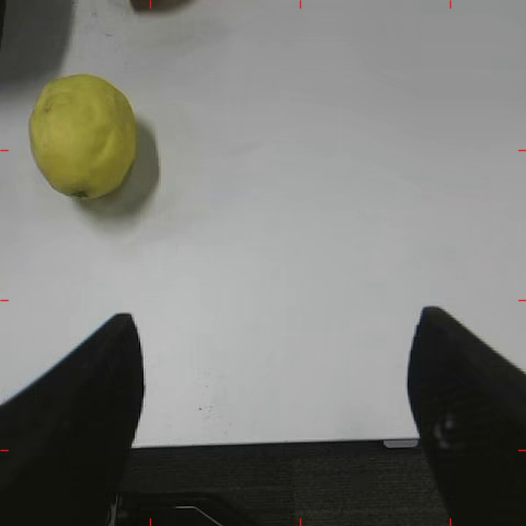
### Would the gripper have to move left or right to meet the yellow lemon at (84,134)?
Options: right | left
left

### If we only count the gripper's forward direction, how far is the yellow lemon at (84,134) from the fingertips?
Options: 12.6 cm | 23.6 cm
23.6 cm

